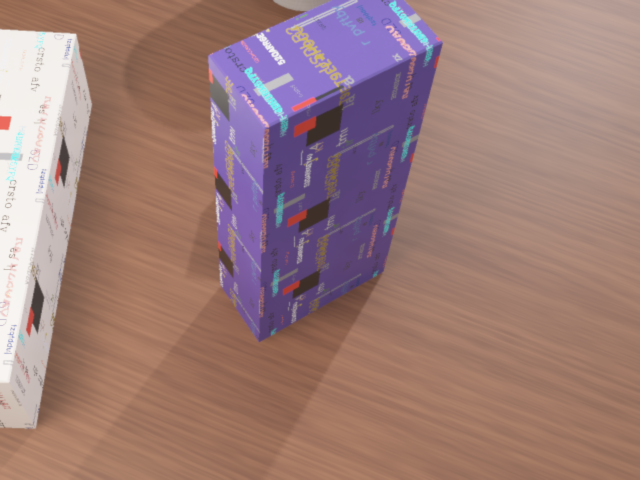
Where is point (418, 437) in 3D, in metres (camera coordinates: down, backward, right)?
(0.104, -0.505, 0.052)

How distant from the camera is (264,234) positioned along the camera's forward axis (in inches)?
16.74

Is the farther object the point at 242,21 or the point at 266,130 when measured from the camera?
the point at 242,21

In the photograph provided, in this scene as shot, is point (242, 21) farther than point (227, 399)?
Yes

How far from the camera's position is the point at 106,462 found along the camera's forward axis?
487mm

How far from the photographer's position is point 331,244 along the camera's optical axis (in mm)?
477

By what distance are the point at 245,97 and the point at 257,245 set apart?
94mm

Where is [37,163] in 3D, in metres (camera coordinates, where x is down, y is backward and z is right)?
(-0.040, -0.497, -0.146)

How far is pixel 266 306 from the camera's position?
491 millimetres

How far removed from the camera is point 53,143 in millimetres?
504

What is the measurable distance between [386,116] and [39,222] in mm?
189

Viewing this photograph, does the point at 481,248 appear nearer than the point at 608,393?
No

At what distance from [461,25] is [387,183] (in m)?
0.23

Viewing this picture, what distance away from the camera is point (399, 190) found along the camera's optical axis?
47.4 centimetres

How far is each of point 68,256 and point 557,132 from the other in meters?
0.31

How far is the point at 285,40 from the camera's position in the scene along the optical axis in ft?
1.24

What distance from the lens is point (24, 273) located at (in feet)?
1.53
